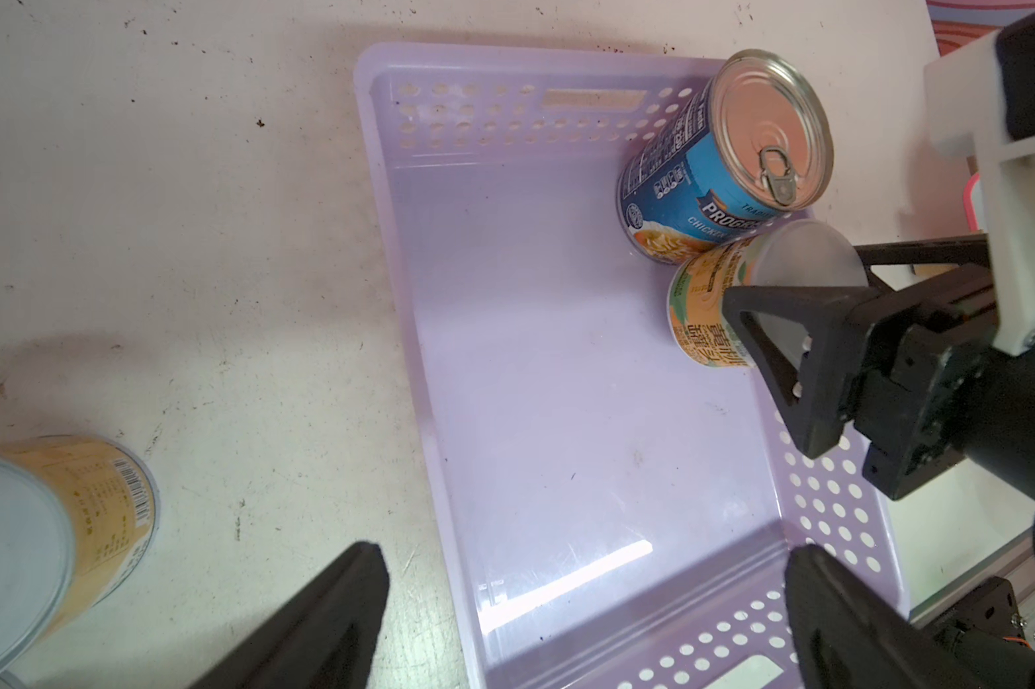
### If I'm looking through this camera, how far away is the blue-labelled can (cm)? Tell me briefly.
From the viewpoint of this photo, the blue-labelled can is 25.3 centimeters away.

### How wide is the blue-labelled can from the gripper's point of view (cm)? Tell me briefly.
The estimated width of the blue-labelled can is 7.6 centimeters.

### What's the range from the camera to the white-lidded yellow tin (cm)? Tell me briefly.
The depth of the white-lidded yellow tin is 27.1 centimeters.

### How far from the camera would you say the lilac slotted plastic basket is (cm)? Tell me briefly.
From the viewpoint of this photo, the lilac slotted plastic basket is 23.9 centimeters away.

